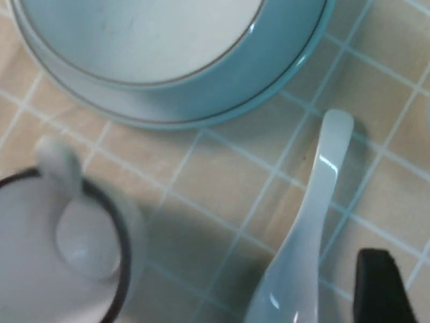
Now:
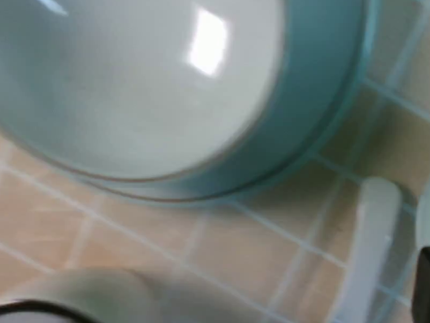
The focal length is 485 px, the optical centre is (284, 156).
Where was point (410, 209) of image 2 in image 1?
[363, 138]
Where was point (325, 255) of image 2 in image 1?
[291, 181]
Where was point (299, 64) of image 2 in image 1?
[273, 14]
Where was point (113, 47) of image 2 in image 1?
[127, 1]
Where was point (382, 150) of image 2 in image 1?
[339, 92]
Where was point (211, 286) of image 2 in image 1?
[194, 210]
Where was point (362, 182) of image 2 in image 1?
[324, 115]
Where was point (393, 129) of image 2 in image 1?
[348, 75]
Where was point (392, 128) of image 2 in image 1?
[347, 74]
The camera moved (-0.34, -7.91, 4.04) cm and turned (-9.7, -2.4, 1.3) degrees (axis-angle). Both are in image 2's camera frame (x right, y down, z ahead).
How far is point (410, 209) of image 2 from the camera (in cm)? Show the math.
Match in image 1: (363, 138)
Lens distortion: small
Corrected for the turn = (363, 138) rotated by (9.7, 2.4, -1.3) degrees = (385, 52)
Disparity in y = 52 - 209 = -157 px
Pixels from centre = 52 - 156 = -104 px
Depth = (focal length · move down - pixels from centre · move ahead) / disparity = (485 · (-7.91) - (-104) · 4.04) / (-157) = (-3836.35 - (-420.16)) / (-157) = -3416.19 / (-157) = 21.8 cm
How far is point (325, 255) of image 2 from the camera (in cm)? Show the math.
Match in image 1: (291, 181)
Lens distortion: small
Corrected for the turn = (291, 181) rotated by (9.7, 2.4, -1.3) degrees = (311, 98)
Disparity in y = 98 - 255 = -157 px
Pixels from centre = 98 - 156 = -58 px
Depth = (focal length · move down - pixels from centre · move ahead) / disparity = (485 · (-7.91) - (-58) · 4.04) / (-157) = (-3836.35 - (-234.32)) / (-157) = -3602.03 / (-157) = 22.9 cm
